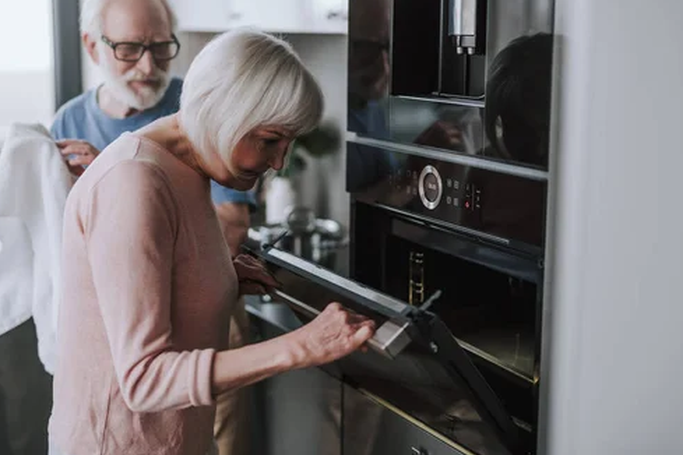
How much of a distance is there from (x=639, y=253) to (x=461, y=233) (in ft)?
1.06

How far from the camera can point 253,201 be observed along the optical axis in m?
2.28

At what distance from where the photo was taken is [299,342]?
4.18 feet

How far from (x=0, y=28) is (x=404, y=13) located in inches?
63.7

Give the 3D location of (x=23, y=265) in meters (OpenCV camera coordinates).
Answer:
(-0.68, 0.08, 2.16)

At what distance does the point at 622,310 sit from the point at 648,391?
13 cm

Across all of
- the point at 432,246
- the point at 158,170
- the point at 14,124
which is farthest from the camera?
the point at 14,124

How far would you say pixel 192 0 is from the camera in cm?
275

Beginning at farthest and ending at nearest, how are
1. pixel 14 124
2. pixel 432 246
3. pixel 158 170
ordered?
pixel 14 124
pixel 432 246
pixel 158 170

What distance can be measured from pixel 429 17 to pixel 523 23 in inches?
13.6

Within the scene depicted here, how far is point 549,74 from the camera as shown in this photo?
137 centimetres

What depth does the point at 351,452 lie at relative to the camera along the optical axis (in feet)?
6.55

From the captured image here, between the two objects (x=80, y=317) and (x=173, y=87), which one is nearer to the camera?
(x=80, y=317)

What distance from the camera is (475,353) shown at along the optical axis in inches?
65.5

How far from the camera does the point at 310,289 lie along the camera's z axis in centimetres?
149

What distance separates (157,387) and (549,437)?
0.57 meters

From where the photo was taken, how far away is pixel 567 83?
52.7 inches

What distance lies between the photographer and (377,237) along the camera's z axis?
1928 millimetres

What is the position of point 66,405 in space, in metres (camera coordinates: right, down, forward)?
(-0.40, 0.26, 1.47)

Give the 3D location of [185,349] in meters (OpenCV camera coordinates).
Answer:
(-0.22, 0.17, 1.41)

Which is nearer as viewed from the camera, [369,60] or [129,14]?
[369,60]

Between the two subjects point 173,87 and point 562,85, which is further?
point 173,87

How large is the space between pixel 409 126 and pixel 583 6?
1.54 feet
